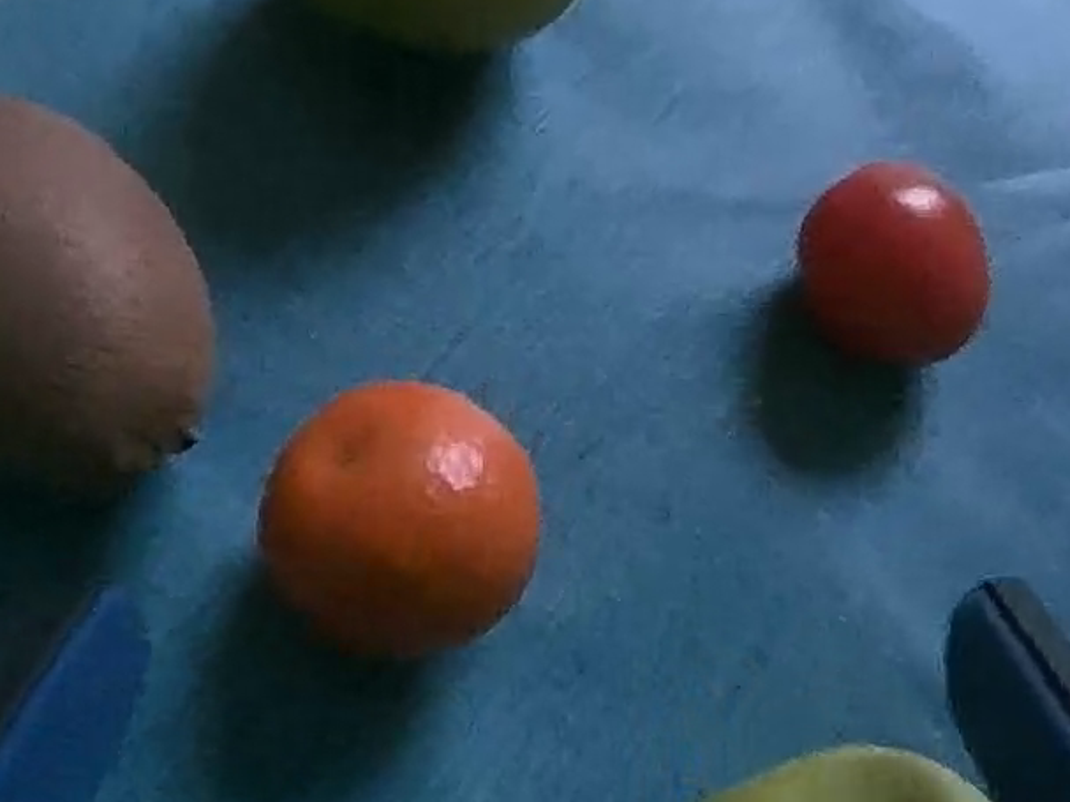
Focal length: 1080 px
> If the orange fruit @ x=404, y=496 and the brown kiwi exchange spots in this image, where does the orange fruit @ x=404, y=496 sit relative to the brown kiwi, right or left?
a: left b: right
a: left
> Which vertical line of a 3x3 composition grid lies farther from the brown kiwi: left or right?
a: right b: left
a: right
